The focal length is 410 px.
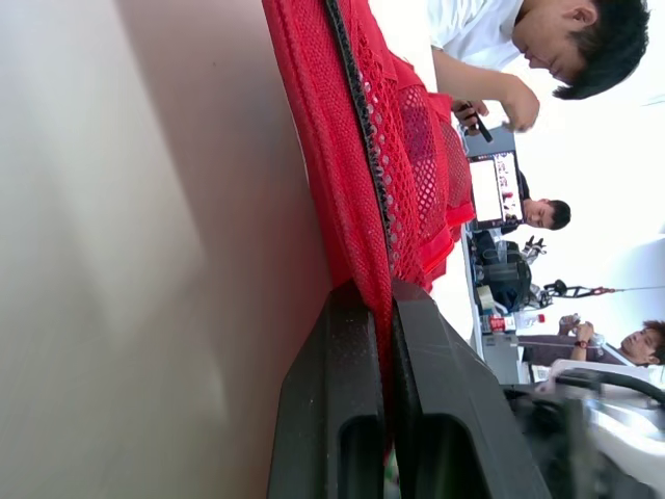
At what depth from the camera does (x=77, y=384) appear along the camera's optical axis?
0.066m

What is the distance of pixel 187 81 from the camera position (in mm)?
96

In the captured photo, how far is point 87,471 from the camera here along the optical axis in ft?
0.213

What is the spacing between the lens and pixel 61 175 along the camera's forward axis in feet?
0.226

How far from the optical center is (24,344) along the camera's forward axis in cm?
6.0

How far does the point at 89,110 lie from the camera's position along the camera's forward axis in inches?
2.97

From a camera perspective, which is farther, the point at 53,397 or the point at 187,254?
the point at 187,254

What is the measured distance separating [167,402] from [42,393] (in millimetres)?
21

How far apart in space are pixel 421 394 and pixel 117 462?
5.3 centimetres

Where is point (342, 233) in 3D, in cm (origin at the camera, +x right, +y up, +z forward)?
(0.1, 0.3, 7.4)

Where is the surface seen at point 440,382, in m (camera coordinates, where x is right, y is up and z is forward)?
(0.015, -0.019, 0.060)

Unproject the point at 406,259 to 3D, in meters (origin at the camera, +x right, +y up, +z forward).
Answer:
(0.016, -0.002, 0.094)

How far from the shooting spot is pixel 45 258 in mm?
64

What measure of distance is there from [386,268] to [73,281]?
0.053 metres

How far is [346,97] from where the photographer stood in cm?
7.6

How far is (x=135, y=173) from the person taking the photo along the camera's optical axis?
0.081 m

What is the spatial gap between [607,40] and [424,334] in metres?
1.050

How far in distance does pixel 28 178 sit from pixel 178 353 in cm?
4.0

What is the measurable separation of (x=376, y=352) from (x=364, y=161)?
1.35 inches

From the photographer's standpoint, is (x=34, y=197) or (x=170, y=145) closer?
(x=34, y=197)
